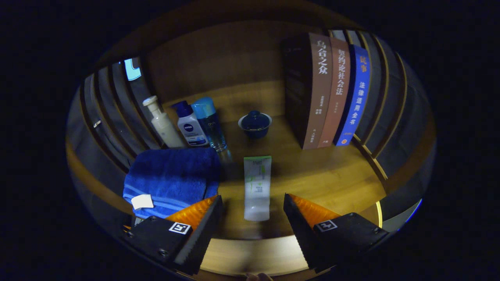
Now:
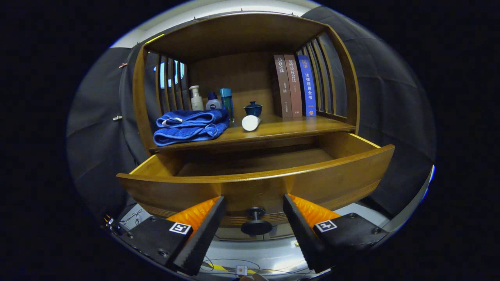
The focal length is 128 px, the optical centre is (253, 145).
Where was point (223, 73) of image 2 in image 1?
[199, 57]
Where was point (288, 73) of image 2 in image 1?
[334, 77]
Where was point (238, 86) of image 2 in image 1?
[228, 77]
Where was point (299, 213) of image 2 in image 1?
on the gripper
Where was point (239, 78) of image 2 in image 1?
[228, 62]
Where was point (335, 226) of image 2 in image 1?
on the gripper
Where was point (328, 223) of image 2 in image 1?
on the gripper
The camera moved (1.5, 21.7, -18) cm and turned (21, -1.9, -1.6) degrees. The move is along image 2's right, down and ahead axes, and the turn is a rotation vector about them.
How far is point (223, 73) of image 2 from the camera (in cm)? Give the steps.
In image 1: (199, 57)
Lens distortion: too large to triangulate
Depth by eye ≈ 48.5 cm
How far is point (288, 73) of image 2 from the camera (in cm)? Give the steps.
In image 1: (334, 77)
Lens distortion: too large to triangulate
Depth by eye ≈ 35.3 cm
